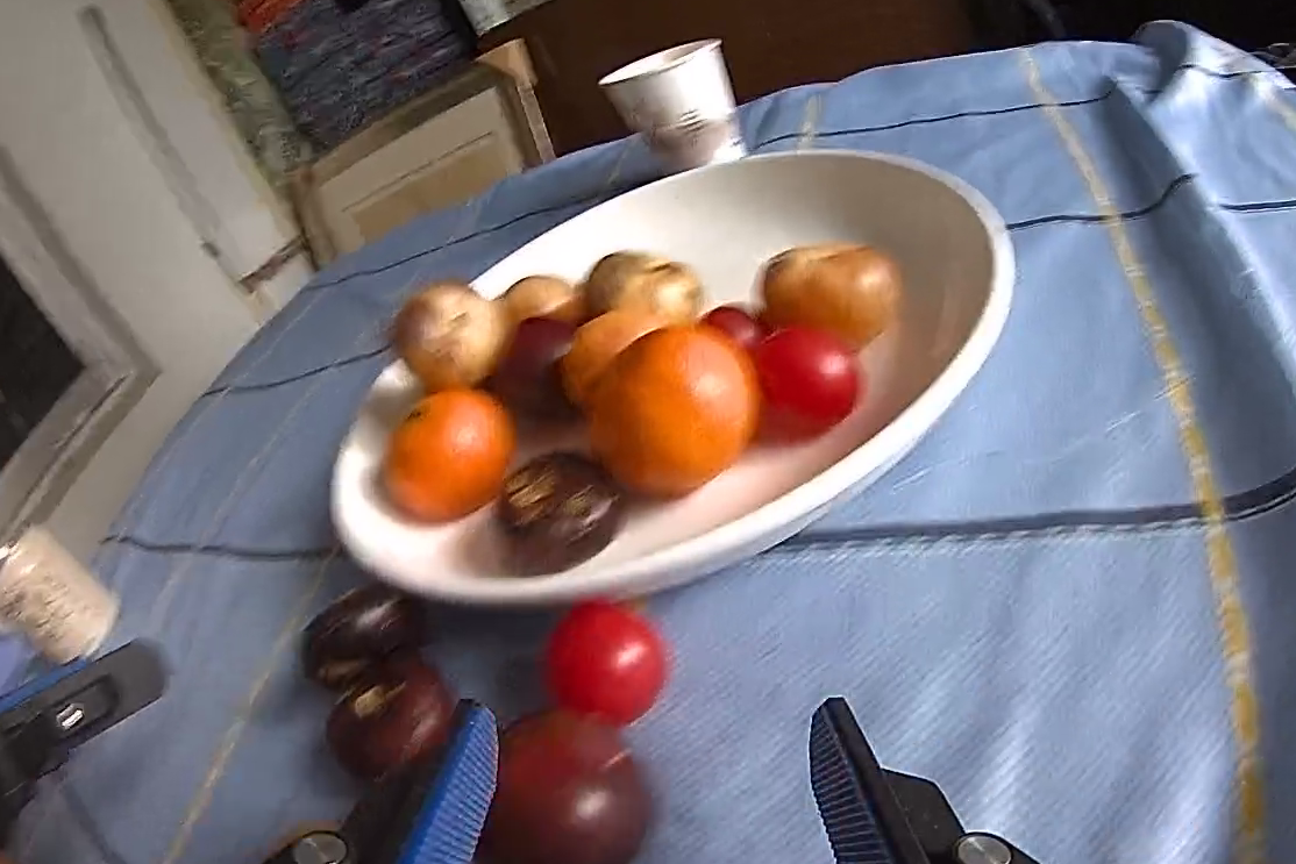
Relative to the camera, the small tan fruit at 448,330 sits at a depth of 9 inches.
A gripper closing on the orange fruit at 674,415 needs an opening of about 2 inches.
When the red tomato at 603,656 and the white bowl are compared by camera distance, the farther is the white bowl.
